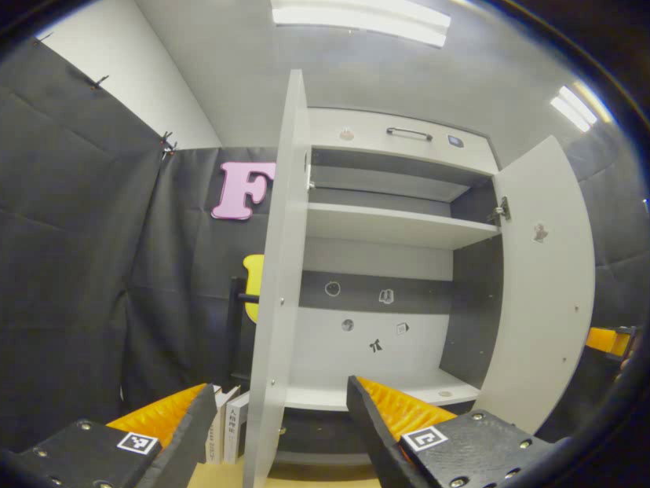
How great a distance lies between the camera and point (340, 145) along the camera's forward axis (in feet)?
1.633

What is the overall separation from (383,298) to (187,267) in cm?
68.4

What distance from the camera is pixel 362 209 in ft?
1.617

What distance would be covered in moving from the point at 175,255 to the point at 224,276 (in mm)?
220

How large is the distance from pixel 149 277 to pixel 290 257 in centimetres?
79.9

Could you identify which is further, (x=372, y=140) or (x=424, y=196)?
(x=424, y=196)

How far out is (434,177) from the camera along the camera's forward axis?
0.593m

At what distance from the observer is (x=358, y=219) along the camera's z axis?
531 mm

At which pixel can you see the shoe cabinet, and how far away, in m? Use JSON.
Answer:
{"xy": [396, 143], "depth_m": 0.511}

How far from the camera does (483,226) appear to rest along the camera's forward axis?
20.11 inches

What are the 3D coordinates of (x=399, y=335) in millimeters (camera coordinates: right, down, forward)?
(227, 293, 661)

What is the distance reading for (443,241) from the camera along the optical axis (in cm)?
65.6

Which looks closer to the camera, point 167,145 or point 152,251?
point 152,251

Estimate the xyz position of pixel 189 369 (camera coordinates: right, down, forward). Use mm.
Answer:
(-482, 531, 718)

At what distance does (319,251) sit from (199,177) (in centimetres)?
65.3

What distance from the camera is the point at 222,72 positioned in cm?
156.1

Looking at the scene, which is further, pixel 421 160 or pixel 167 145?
pixel 167 145

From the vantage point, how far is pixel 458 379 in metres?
0.534
